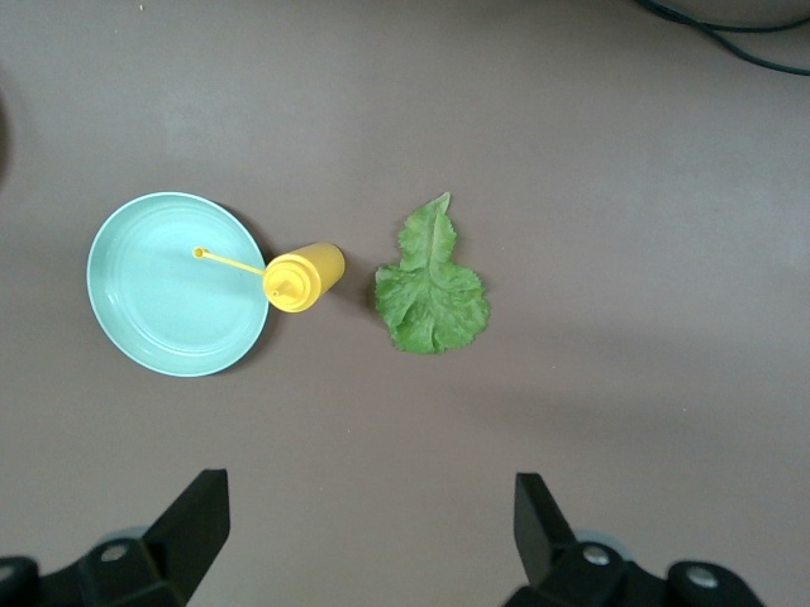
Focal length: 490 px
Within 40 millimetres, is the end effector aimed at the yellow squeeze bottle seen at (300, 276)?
no

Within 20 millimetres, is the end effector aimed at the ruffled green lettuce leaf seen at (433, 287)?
no

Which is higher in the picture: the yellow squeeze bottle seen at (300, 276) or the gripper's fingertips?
the yellow squeeze bottle seen at (300, 276)

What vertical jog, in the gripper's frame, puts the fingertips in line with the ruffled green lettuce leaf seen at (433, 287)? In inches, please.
up: 1.5 inches

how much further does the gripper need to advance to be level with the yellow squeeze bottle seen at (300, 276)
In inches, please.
9.0 inches

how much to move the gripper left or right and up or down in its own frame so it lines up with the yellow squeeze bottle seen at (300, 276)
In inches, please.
left: 2.8 inches, up: 2.2 inches

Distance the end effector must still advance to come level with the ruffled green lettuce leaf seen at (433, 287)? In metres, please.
0.362 metres

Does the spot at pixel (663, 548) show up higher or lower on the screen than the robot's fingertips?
lower

